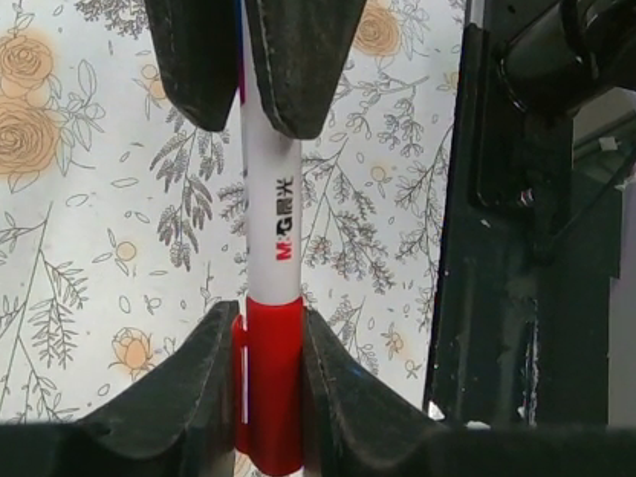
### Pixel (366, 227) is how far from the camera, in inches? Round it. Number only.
13

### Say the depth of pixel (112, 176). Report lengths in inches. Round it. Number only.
11

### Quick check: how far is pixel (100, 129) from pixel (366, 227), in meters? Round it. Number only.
0.15

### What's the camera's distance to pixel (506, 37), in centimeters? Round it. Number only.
41

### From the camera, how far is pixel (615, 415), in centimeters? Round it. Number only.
37

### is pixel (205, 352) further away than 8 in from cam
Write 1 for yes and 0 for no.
0

